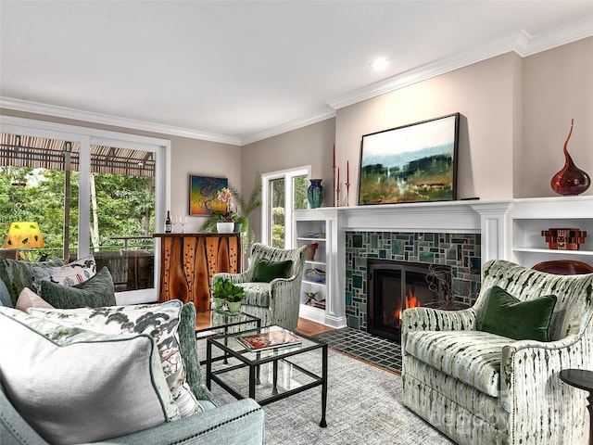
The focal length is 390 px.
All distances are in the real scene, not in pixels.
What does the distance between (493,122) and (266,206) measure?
3440 millimetres

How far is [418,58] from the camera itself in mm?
3281

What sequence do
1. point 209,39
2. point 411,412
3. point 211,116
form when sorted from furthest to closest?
1. point 211,116
2. point 209,39
3. point 411,412

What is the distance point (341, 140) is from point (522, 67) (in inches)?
71.3

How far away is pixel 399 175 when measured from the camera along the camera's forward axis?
3.63 meters

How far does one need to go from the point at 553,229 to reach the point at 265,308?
2452mm

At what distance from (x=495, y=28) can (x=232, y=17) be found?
188cm

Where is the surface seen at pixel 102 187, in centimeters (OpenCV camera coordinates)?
(-255, -46, 507)

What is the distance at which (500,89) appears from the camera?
3.00 m

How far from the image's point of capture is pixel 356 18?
2654 millimetres

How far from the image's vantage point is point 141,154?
5406 mm

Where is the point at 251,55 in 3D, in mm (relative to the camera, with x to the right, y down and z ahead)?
(-376, -1400, 3229)

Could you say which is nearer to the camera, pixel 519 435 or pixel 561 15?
pixel 519 435

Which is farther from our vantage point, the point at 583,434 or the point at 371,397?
the point at 371,397

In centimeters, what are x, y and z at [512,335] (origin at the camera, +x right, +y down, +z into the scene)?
(120, 62, 214)

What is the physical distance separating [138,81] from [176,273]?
2.45 m

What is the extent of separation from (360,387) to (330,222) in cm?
198

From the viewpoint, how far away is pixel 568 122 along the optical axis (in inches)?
110

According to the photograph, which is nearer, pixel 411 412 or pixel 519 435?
pixel 519 435

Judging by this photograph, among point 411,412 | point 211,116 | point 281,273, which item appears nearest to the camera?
point 411,412

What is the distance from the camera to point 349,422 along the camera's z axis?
221 centimetres

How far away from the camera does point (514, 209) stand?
2.86 metres

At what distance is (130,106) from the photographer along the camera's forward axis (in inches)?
180
